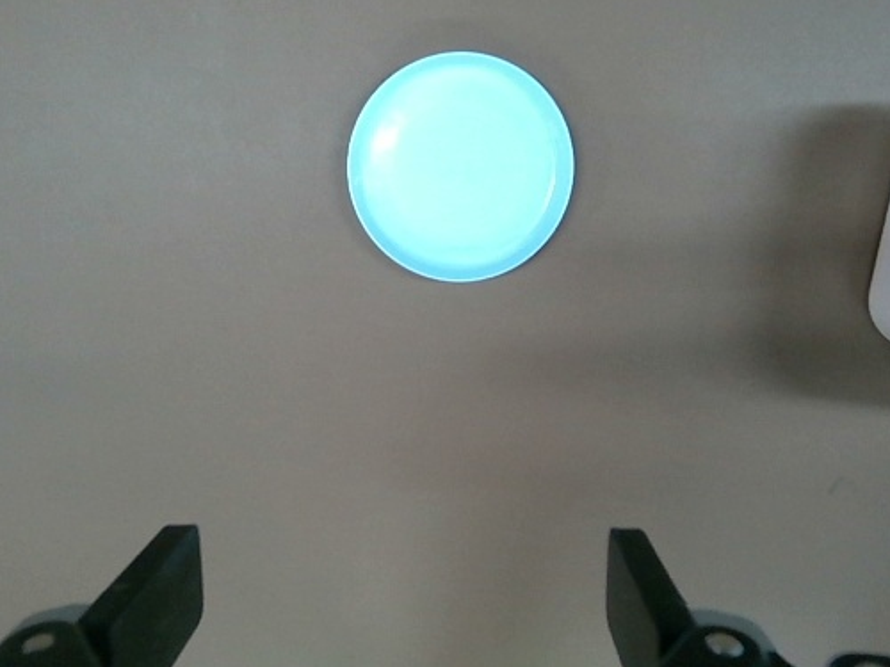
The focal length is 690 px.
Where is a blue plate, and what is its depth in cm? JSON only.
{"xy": [460, 160], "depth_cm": 57.8}
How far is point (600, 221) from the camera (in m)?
0.59
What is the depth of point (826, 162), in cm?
57.8
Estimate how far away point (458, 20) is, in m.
0.56
